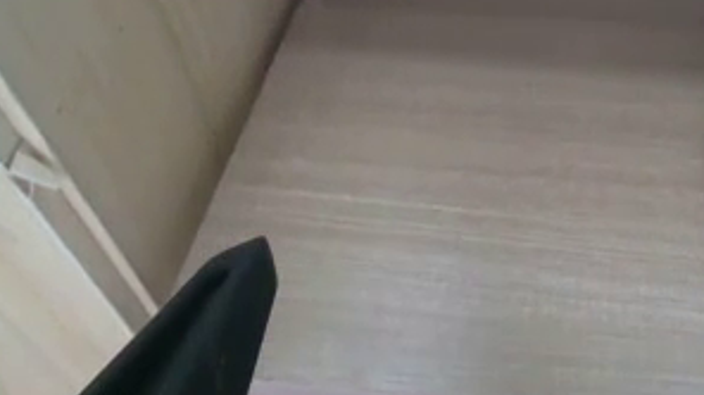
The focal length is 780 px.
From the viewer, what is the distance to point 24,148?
16.58 inches

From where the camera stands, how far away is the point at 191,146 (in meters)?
0.543

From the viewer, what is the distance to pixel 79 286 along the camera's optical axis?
19.29 inches

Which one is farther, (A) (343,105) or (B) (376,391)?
(A) (343,105)

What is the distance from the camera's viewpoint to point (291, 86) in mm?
588

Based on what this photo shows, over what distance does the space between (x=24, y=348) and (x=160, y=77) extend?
0.227 metres

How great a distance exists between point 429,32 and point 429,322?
25.6cm

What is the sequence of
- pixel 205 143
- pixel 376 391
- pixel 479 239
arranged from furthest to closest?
pixel 205 143 > pixel 479 239 > pixel 376 391

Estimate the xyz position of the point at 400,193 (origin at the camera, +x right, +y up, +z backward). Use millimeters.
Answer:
(33, 1, -510)

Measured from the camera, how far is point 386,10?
24.95 inches

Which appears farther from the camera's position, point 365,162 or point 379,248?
point 365,162

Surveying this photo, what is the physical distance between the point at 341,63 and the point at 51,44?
0.743ft

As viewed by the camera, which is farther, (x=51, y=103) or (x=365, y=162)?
(x=365, y=162)

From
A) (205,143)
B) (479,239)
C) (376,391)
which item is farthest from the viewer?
(205,143)

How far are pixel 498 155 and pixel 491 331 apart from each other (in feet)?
0.444

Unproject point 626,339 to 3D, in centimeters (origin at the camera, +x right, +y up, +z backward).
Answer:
(15.3, -7.8, -41.7)

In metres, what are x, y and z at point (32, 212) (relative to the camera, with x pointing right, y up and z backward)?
(-0.158, -0.010, -0.439)

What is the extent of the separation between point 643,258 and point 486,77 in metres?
0.187

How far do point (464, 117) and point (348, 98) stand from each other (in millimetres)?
84

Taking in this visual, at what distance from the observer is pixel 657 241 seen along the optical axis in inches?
17.99

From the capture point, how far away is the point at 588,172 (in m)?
0.499

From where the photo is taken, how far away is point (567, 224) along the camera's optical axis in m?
0.475

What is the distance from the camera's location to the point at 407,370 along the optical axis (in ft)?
1.399
